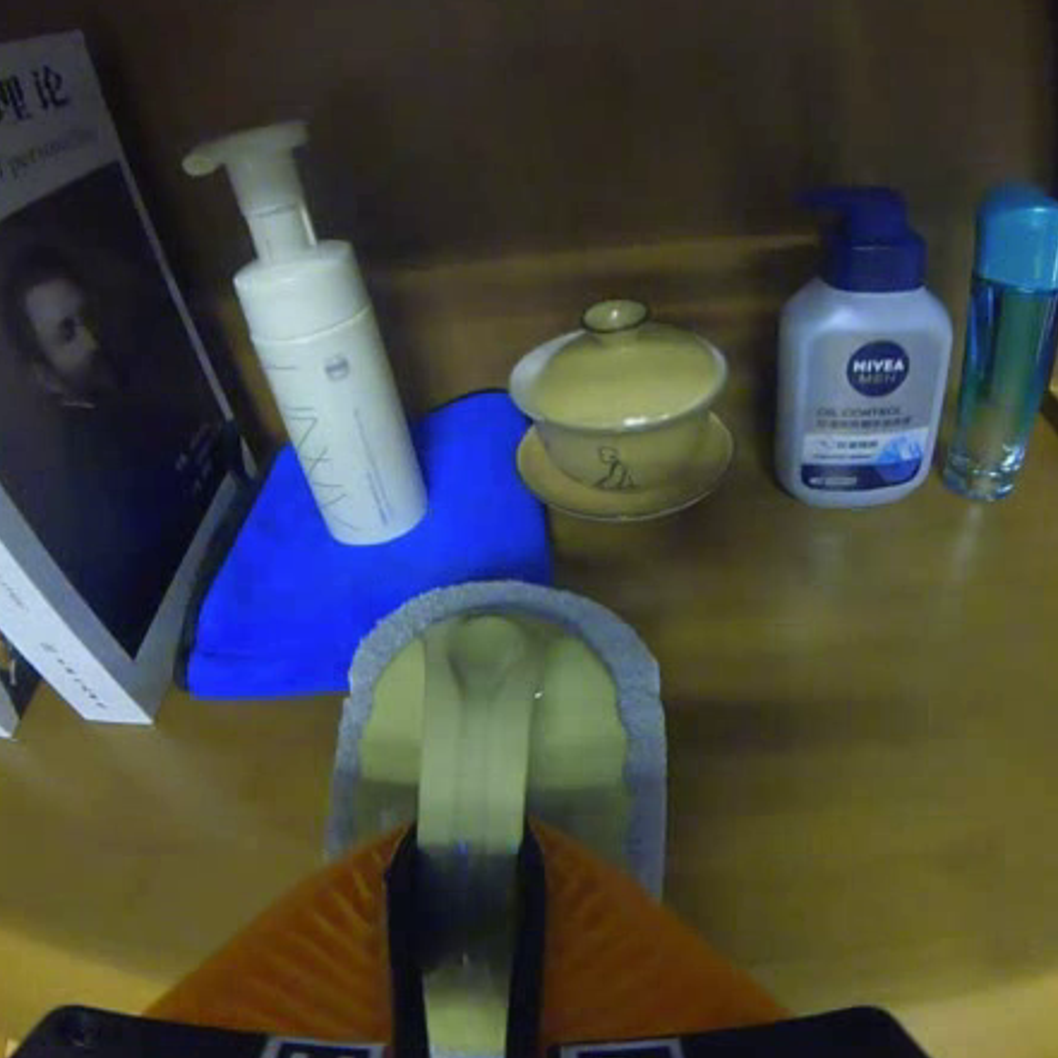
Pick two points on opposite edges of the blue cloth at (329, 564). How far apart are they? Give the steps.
True span ≈ 13.2 cm
Opposite edges: (201, 602), (540, 504)
Span in pixels = √((540 - 201)² + (602 - 504)²) = 353 px
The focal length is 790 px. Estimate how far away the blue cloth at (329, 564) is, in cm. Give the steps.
Depth = focal length · true span / span in pixels = 790 · 13.2 / 353 = 29.5 cm
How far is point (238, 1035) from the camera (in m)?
0.064
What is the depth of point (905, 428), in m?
0.254
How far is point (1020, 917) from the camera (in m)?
0.148
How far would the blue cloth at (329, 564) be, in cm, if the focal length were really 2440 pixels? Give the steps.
Depth = focal length · true span / span in pixels = 2440 · 13.2 / 353 = 91.2 cm
